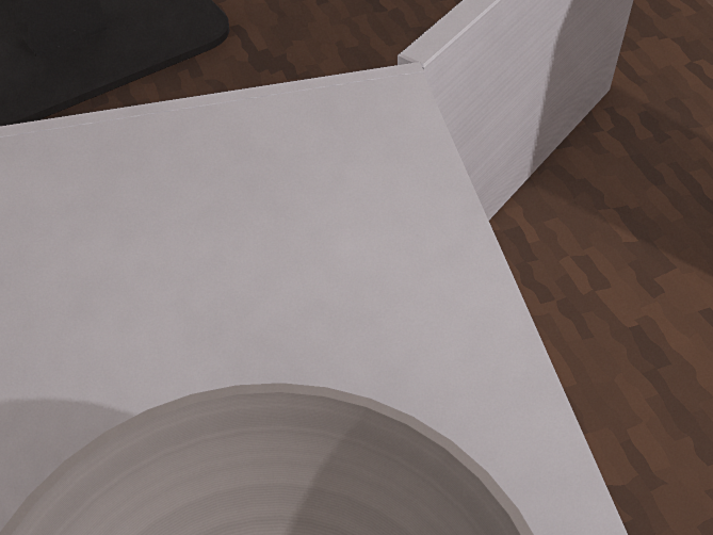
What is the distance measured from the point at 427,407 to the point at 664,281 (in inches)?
12.08

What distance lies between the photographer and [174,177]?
1.219ft

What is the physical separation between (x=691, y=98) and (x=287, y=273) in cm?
43.5

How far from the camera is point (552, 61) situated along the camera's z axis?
0.547m

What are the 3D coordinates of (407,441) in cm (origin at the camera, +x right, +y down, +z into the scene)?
(1.4, 4.7, 25.8)

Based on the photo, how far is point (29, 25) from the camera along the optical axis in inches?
26.16

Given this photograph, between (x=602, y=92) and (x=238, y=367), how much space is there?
1.414 ft

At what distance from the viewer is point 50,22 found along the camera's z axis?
67.3 cm

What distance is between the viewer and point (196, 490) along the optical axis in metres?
0.268

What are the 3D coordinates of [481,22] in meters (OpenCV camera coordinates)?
(0.057, -0.112, 0.442)

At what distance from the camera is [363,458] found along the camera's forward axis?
0.873 feet

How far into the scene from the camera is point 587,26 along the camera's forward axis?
0.567 m

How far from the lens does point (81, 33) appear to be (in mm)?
694

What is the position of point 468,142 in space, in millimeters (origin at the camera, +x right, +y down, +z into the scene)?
(58, -65, 501)

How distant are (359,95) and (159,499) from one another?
0.202 meters

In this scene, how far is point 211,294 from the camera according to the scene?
0.335 meters
